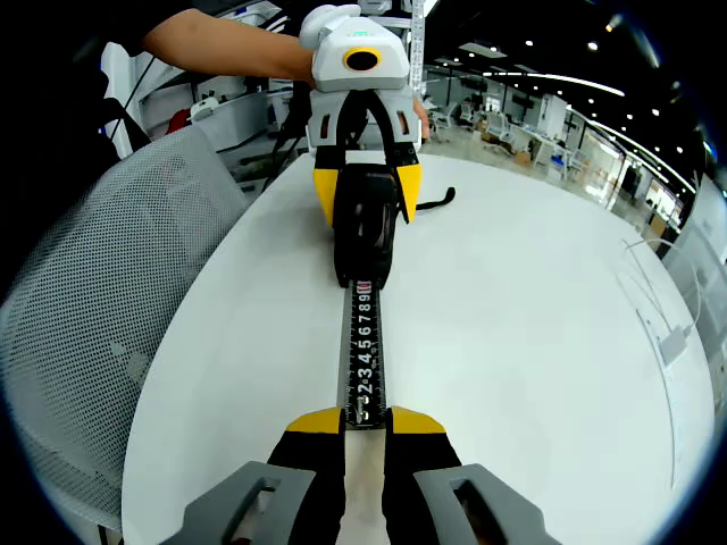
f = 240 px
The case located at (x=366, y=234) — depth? 16.1 centimeters
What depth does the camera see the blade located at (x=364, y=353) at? 13.8 centimeters
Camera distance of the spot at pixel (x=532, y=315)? 17.5 centimeters
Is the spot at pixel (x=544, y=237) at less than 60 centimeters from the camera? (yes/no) yes
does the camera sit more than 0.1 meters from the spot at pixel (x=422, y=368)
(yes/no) yes
